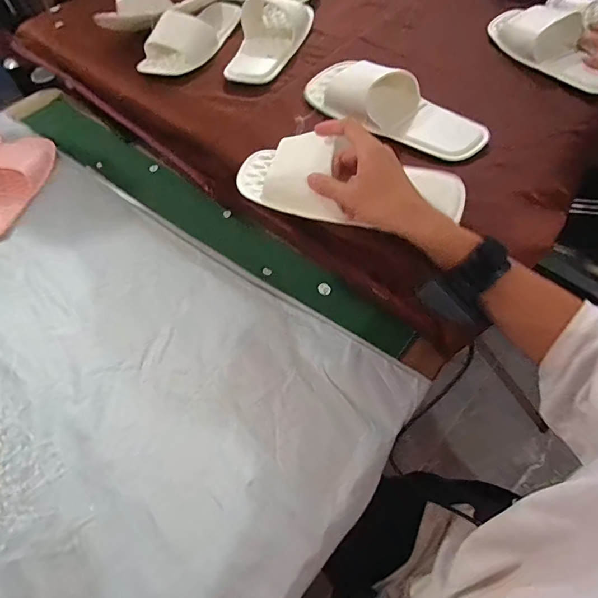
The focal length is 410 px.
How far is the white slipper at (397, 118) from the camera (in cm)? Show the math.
Opposite edges: (316, 75), (489, 141)
Actual size across the view: about 25.7 cm
Size in pixels = sqrt((489 - 316)^2 + (141 - 75)^2) = 185 px
Depth = focal length * actual size / size in pixels = 410 * 25.7 / 185 = 57.0 cm
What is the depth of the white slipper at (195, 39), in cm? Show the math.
Opposite edges: (137, 71), (240, 6)
Actual size across the view: about 20.8 cm
Size in pixels = sqrt((240 - 137)^2 + (71 - 6)^2) = 122 px
Depth = focal length * actual size / size in pixels = 410 * 20.8 / 122 = 69.9 cm
